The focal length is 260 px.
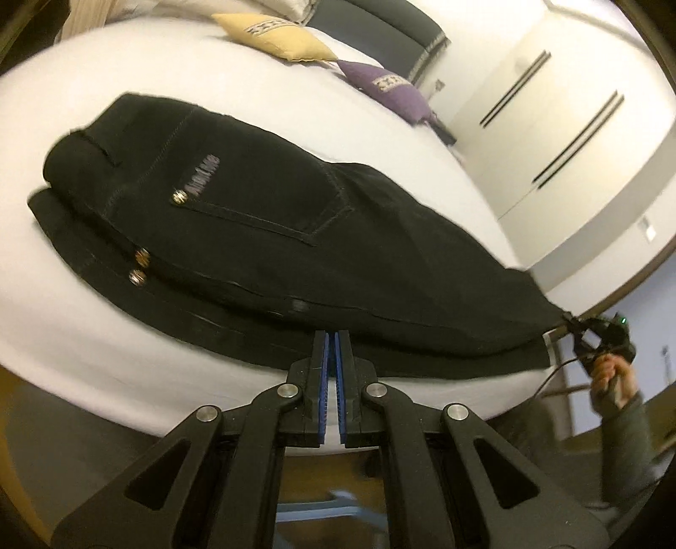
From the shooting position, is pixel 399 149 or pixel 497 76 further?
pixel 497 76

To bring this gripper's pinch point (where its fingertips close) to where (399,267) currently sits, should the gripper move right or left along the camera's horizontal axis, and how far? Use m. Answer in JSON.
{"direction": "right", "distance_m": 0.059}

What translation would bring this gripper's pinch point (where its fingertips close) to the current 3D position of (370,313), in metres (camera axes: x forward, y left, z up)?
(0.067, -0.027, 0.004)

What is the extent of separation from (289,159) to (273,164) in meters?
0.02

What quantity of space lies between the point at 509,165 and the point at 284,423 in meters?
2.16

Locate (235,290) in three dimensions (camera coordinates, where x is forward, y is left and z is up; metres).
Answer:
(0.155, 0.062, -0.011)

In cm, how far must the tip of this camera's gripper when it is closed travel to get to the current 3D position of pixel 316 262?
8.3

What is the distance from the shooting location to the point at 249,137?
24.7cm

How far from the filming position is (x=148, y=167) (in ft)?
0.53

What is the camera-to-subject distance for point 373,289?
0.22 metres

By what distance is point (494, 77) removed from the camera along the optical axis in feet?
5.47

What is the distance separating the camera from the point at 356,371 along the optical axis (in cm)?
9.5

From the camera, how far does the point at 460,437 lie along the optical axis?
58mm

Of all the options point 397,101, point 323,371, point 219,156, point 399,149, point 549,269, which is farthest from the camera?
point 549,269

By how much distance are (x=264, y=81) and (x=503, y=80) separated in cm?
250.7

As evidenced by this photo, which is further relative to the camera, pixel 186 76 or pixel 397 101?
pixel 397 101

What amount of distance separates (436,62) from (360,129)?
214.7 cm

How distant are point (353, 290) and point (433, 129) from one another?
7.034ft

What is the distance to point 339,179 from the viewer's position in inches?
11.23

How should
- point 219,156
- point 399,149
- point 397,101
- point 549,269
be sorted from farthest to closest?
point 549,269 > point 397,101 > point 399,149 > point 219,156

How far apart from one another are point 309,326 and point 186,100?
0.38m

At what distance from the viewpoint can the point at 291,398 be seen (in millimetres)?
76

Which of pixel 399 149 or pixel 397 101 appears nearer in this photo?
pixel 399 149

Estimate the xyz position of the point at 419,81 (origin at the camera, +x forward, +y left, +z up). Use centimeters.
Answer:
(182.4, -76.1, 174.2)

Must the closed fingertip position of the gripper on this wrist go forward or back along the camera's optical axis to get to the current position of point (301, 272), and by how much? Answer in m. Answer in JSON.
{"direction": "forward", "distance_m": 0.056}

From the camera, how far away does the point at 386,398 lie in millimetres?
76

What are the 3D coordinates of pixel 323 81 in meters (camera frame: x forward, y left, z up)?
(0.655, 0.039, 0.593)
